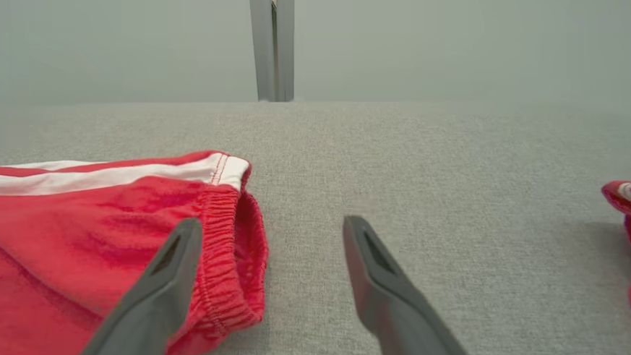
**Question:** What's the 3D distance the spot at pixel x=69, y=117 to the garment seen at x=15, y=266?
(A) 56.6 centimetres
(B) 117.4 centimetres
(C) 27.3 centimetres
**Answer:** (C) 27.3 centimetres

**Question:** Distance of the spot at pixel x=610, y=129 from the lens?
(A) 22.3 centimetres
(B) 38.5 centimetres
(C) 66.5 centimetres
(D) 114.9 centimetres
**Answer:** (B) 38.5 centimetres

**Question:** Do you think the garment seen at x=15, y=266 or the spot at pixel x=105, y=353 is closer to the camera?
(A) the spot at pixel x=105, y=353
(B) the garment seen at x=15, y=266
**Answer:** (A) the spot at pixel x=105, y=353

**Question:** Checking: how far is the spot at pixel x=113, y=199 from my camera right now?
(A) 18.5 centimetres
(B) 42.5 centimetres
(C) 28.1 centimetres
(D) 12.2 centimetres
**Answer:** (A) 18.5 centimetres

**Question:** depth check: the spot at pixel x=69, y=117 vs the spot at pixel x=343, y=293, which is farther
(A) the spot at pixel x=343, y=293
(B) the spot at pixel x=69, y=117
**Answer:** (B) the spot at pixel x=69, y=117

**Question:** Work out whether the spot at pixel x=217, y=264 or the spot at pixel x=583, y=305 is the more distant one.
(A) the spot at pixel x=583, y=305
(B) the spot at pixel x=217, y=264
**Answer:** (A) the spot at pixel x=583, y=305

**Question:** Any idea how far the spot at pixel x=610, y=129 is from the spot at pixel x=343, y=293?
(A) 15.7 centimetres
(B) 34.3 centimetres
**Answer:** (B) 34.3 centimetres

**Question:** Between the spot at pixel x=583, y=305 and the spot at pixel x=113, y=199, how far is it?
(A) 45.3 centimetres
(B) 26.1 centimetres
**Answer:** (B) 26.1 centimetres

